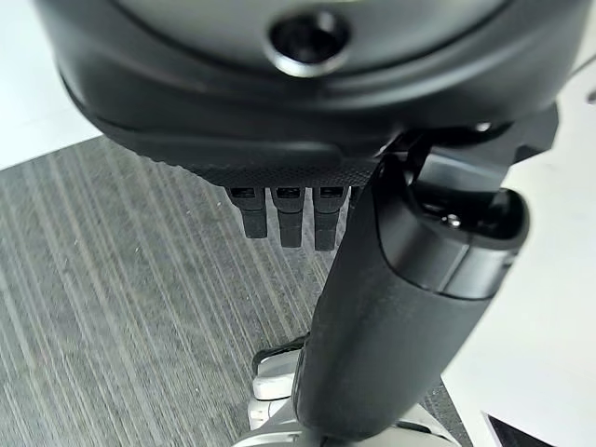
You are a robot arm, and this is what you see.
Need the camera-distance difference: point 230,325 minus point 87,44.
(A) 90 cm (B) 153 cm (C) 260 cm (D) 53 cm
(D)
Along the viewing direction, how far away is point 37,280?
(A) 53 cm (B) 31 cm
(A)
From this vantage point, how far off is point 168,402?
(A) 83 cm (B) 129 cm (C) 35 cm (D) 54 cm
(D)
